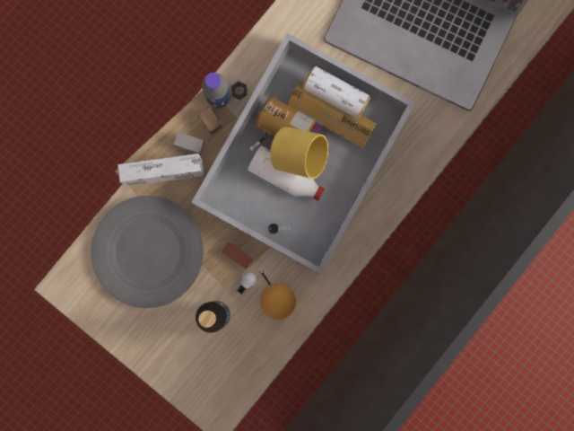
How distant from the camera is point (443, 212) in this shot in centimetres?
271.7

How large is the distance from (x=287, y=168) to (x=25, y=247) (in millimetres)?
1194

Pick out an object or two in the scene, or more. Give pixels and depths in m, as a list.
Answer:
- bottle [282, 178]: 1.882 m
- mug [295, 152]: 1.780 m

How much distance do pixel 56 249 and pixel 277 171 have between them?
1.07 meters

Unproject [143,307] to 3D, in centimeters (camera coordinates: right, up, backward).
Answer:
(-29.8, -19.1, -190.4)

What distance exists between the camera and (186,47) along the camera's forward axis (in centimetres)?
274.9

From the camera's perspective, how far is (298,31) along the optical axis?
1.97 metres

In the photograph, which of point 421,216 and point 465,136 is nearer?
point 465,136

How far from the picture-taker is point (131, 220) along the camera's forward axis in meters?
1.93

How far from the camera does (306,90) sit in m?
1.89

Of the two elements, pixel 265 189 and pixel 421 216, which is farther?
pixel 421 216

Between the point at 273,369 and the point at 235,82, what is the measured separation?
2.006 ft

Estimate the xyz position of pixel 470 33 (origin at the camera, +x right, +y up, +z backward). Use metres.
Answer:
(0.390, 0.387, -1.956)

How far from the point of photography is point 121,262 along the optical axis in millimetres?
1922

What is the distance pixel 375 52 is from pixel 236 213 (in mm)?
451

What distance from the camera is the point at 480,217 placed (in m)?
2.27

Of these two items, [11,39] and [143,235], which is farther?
[11,39]

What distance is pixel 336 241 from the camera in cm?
185.7
